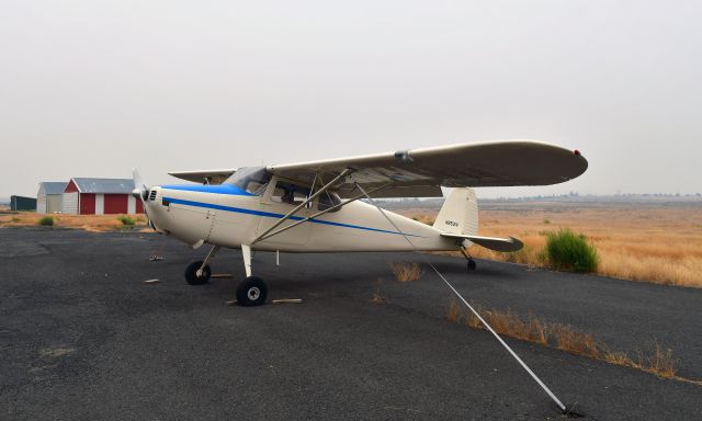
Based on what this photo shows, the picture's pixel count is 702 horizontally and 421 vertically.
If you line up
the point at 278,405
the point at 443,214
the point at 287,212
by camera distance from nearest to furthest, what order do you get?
the point at 278,405 < the point at 287,212 < the point at 443,214

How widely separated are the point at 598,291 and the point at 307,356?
727 centimetres

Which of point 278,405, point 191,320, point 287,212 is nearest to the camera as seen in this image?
point 278,405

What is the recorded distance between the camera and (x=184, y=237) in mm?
6789

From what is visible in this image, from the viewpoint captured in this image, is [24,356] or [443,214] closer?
[24,356]

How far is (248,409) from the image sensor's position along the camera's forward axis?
3000 mm

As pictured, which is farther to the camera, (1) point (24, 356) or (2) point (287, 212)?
(2) point (287, 212)

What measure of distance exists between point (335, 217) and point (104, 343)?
4.94m

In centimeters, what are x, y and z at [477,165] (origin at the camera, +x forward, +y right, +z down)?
(557, 179, -64)

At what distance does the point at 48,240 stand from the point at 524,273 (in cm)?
2017

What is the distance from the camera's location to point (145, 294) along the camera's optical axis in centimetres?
729

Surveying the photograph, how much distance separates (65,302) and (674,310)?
10409 mm

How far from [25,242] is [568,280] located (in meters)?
20.9

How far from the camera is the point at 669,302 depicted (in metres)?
7.62

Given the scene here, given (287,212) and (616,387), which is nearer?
(616,387)

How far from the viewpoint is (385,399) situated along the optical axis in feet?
10.6

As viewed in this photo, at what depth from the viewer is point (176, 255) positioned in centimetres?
1352

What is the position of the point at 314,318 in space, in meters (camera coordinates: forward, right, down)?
(5.79, -0.54, 1.58)

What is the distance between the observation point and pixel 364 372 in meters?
3.80

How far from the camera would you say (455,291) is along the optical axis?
24.8 ft

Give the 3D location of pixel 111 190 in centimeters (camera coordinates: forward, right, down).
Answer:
(4644, -2814, -238)

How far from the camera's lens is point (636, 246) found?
16.8 m

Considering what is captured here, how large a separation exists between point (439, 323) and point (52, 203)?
61.8 metres
